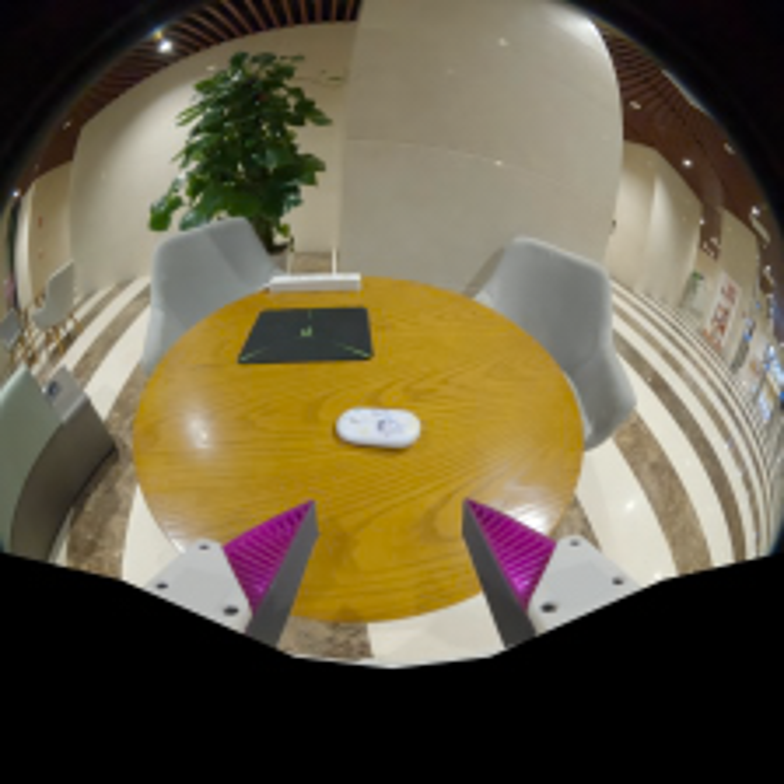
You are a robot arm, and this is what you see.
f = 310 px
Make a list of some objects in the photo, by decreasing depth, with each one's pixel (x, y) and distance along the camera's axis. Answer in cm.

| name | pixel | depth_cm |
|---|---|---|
| grey chair | [558, 295] | 109.8 |
| grey chair | [197, 271] | 102.5 |
| white rectangular box | [292, 281] | 71.9 |
| black mouse pad | [281, 334] | 57.8 |
| white oval device | [362, 425] | 39.0 |

